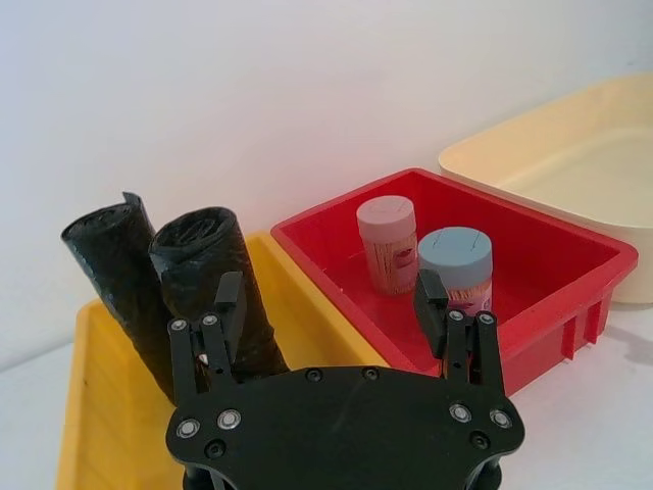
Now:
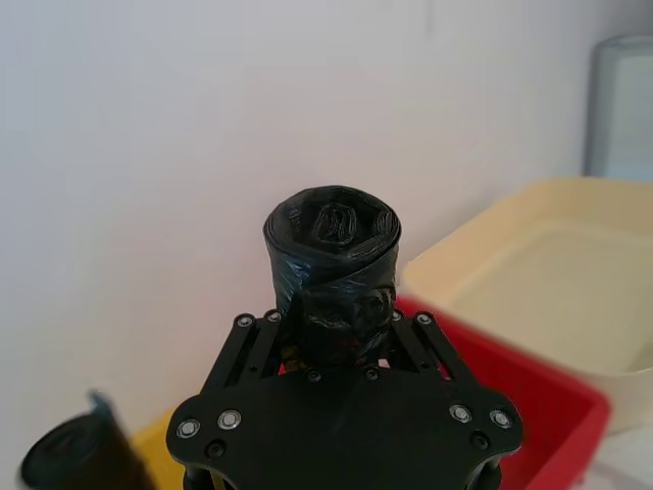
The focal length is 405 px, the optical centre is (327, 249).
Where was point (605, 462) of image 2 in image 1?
[625, 329]
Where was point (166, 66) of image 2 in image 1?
out of view
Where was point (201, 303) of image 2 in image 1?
[240, 167]
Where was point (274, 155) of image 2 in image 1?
[319, 21]
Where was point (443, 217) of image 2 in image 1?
[499, 117]
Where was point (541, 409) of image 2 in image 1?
[564, 271]
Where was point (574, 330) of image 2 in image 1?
[625, 222]
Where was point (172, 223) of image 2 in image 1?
[216, 79]
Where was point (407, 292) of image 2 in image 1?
[443, 169]
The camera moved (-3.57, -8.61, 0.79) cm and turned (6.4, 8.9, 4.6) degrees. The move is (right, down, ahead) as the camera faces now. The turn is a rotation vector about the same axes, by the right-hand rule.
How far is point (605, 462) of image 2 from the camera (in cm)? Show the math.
Match in image 1: (625, 329)
Lens distortion: small
With the camera's turn undone = (625, 329) rotated by (-6.4, -8.9, -4.6) degrees = (550, 347)
Disparity in y = 347 - 462 = -115 px
Pixels from centre = 347 - 249 = 98 px
Depth = (focal length × move down - pixels from centre × move ahead) / disparity = (405 × (-8.61) - 98 × 0.79) / (-115) = (-3487.05 - 77.42) / (-115) = -3564.47 / (-115) = 31.0 cm
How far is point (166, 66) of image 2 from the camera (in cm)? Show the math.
Match in image 1: out of view, so can't triangulate
Depth by eye ≈ 34.2 cm
